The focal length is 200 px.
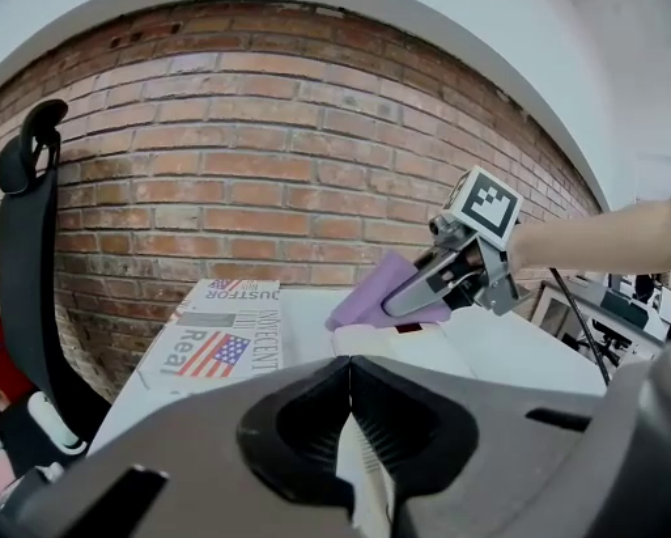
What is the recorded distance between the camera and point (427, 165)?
0.448 meters

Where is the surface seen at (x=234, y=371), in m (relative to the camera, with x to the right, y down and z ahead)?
(-0.111, 0.112, 0.193)

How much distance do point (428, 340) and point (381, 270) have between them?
0.110 meters

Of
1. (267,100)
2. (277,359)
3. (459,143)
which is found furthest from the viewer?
(459,143)

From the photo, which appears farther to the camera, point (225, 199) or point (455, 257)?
point (225, 199)

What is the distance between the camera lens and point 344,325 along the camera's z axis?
0.217m

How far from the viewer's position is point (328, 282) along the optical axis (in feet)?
1.626

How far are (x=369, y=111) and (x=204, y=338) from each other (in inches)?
21.13

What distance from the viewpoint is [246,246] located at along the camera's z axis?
0.421 meters

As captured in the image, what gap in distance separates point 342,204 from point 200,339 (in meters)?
0.373

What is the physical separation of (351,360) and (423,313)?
15.6 cm

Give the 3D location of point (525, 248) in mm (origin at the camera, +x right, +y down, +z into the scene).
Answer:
(219, -22, 172)

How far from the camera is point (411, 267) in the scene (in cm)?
22.5

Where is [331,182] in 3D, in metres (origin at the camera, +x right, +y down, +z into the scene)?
(-0.010, -0.192, 0.416)

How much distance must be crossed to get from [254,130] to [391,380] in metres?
0.469

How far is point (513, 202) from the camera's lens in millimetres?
151

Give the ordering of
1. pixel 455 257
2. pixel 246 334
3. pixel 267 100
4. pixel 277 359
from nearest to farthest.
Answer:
1. pixel 455 257
2. pixel 277 359
3. pixel 246 334
4. pixel 267 100

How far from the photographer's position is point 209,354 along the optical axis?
8.18 inches

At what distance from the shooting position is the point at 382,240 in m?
0.491

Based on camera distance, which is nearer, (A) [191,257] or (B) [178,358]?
(B) [178,358]

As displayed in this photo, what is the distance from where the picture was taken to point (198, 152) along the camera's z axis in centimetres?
33.1

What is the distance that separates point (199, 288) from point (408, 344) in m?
0.375
